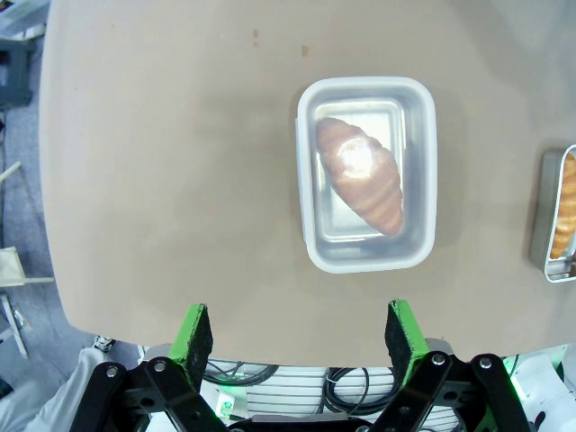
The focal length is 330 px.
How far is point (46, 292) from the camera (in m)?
1.11
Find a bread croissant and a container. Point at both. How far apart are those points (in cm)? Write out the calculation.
Bread croissant: pixel (361, 166), depth ≈ 31.0 cm
Container: pixel (391, 108), depth ≈ 33.5 cm
Offset in the image plane ≈ 8.3 cm
Depth offset = 33.5 − 31.0 = 2.5 cm
Distance = √(offset in the image plane² + depth offset²) = √(8.3² + 2.5²) = 8.7 cm
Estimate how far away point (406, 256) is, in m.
0.35
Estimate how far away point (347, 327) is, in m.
0.41
